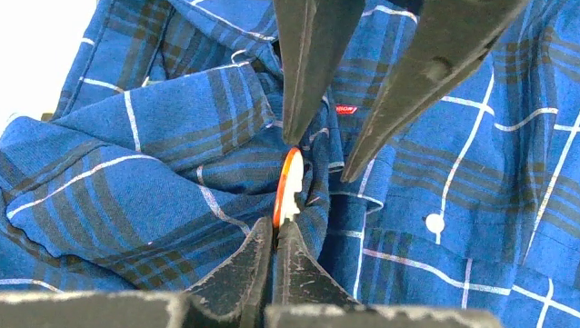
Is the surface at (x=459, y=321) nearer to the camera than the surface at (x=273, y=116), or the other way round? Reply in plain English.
That would be the surface at (x=459, y=321).

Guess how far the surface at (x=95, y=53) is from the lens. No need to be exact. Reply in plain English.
It's 25cm away.

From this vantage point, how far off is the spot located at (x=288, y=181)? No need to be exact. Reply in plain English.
Approximately 14cm.

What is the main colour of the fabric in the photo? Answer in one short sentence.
The fabric is mainly blue.

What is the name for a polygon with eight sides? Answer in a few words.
An octagon

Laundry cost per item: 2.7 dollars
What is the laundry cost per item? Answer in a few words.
2.7 dollars

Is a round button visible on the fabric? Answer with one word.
Yes

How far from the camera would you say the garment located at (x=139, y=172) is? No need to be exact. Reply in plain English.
It's roughly 17cm from the lens.

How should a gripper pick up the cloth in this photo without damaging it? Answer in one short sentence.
Pinch a raised fold gently and lift slowly so the cloth doesn't snag or tear.

